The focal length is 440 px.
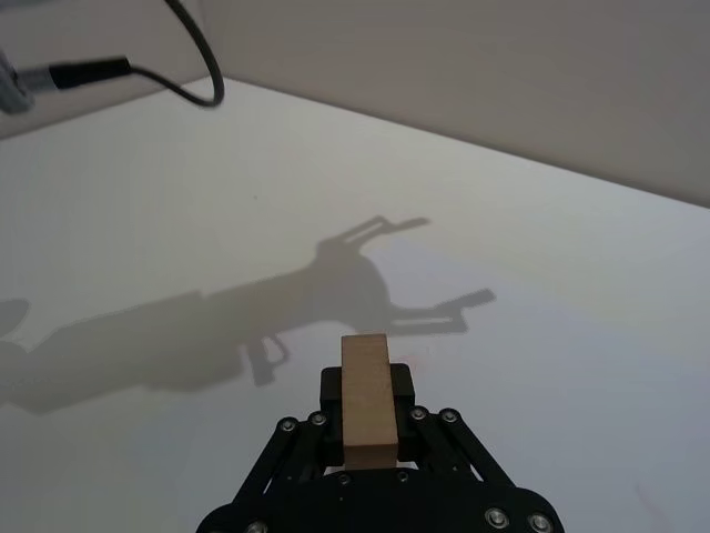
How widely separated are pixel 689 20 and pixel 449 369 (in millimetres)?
280

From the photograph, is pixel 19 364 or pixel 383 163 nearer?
pixel 19 364

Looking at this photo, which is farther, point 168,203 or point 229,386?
point 168,203

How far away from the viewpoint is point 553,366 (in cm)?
23.2

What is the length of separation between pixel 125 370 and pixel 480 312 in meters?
0.21

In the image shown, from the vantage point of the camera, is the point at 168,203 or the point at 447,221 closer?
the point at 447,221

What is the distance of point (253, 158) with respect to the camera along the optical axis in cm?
43.7

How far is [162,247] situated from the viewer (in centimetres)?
33.5

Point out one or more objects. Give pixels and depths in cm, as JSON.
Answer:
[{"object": "stamp", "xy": [366, 401], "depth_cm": 15.0}]

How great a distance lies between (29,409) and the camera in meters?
0.23

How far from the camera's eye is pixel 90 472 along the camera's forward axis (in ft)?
0.67

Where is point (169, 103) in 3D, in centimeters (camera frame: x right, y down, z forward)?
(-23.5, -20.9, 55.7)

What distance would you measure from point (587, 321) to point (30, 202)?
0.47 meters

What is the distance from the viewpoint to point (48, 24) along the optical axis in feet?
1.61

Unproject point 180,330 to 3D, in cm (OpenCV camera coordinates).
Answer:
(-10.6, 3.9, 26.9)

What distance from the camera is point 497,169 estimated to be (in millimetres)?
394

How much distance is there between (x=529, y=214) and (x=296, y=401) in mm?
231

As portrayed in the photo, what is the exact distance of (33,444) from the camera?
0.22 meters
